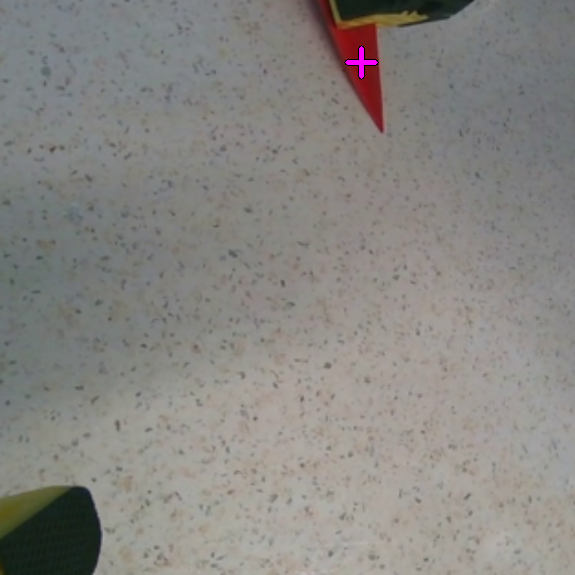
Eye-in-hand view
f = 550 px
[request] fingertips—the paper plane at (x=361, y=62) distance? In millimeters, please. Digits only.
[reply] 306
